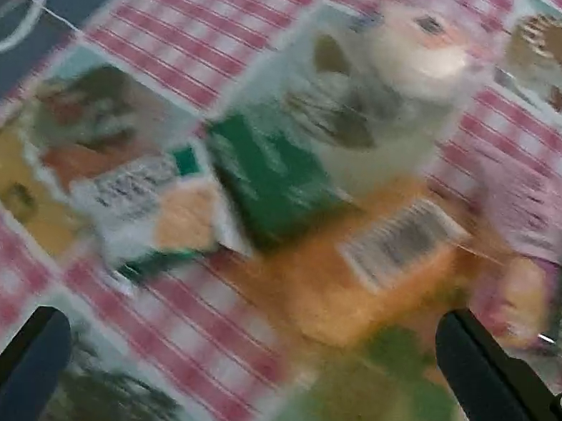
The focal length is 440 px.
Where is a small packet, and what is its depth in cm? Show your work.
Pixel: (159, 209)
Edge pixels: (99, 238), (224, 193)
Size in pixels = sqrt((224 - 99)^2 + (238 - 193)^2) = 133 px
True size ≈ 6.2 cm
Depth = focal length * true size / size in pixels = 440 * 6.2 / 133 = 20.5 cm
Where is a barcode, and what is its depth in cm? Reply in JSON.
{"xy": [405, 239], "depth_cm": 16.5}
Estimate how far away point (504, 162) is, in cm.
19.5
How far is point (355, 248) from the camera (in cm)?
16.6
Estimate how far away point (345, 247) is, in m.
0.17
